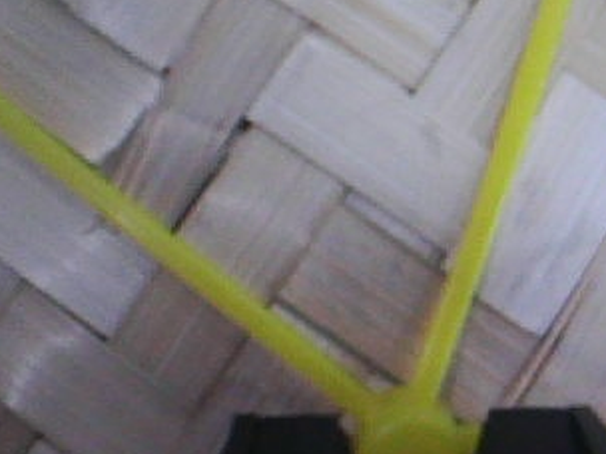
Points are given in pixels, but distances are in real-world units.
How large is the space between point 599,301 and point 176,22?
0.07 metres

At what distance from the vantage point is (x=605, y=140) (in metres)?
0.14

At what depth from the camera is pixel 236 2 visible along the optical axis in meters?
0.14

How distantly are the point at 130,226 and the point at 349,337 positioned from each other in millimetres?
34

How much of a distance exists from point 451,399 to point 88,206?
5.6cm

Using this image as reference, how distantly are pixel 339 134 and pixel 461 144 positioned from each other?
0.67 inches

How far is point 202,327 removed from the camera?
135 mm

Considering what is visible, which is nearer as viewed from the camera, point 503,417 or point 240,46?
point 503,417

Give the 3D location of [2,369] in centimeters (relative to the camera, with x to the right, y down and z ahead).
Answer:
(-4.1, 2.0, 14.1)

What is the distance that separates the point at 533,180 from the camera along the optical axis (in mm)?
135

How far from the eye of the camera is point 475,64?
0.456ft

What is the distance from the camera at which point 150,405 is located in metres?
0.14

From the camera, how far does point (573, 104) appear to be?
0.14 metres

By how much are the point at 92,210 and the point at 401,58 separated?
48 millimetres

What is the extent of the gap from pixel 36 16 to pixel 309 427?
75mm

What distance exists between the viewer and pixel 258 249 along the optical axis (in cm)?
13.5

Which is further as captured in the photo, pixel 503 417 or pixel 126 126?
pixel 126 126

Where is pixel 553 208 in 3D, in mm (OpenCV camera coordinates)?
(35, -3, 135)

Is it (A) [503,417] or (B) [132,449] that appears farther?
(B) [132,449]

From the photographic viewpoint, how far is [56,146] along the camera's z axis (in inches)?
5.55

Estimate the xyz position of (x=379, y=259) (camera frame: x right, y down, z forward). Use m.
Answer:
(0.010, 0.004, 0.133)
